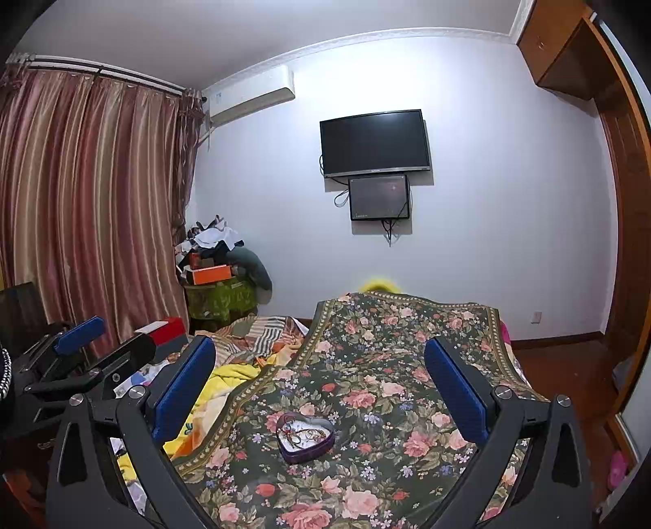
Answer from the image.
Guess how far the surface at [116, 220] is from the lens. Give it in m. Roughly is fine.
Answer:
1.41
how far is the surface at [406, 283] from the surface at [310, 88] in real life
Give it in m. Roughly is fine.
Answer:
1.68
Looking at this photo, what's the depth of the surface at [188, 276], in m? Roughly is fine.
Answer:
1.73
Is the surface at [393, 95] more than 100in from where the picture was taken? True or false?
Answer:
false
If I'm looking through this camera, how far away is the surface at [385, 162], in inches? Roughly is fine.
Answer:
59
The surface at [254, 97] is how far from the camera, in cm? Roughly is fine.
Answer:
167
